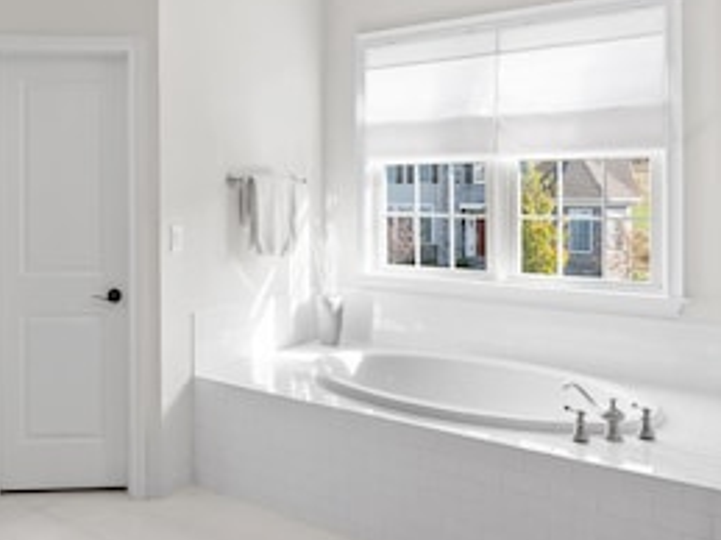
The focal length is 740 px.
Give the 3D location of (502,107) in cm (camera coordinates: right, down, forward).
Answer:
(66, -84, 398)

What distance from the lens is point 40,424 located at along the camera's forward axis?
3195 mm

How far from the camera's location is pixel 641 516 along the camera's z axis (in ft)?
8.84

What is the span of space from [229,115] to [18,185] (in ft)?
3.63

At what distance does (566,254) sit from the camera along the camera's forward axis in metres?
3.99

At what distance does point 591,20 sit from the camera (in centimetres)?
375

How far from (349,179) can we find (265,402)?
1.58 metres

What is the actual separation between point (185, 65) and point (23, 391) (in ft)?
5.45

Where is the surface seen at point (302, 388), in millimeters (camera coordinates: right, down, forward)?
(-296, 513, 3400)

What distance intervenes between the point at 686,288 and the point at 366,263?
1513 mm

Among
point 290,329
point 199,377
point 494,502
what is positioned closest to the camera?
point 494,502

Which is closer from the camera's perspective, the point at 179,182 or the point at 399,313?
the point at 179,182

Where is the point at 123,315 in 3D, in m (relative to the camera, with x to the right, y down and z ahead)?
(-1.08, 0.21, 3.24)

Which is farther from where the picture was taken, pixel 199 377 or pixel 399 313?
pixel 399 313

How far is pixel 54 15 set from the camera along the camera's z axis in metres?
2.97

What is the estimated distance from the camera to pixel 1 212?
9.82 feet

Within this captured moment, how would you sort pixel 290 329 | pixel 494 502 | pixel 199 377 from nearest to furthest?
1. pixel 494 502
2. pixel 199 377
3. pixel 290 329

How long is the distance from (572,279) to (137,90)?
226 cm

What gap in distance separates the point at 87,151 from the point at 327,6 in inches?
74.0

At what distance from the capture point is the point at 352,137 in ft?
14.3

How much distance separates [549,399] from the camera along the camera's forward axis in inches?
145

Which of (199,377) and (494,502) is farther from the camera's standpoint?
(199,377)

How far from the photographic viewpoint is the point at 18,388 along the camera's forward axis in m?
3.13
